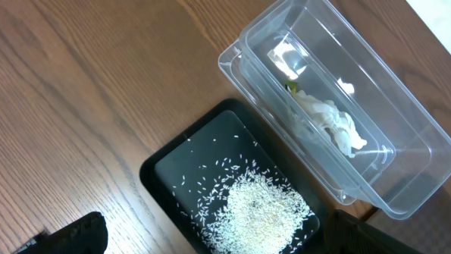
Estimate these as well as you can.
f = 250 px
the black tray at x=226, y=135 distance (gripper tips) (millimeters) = 308
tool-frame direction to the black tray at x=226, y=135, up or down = down
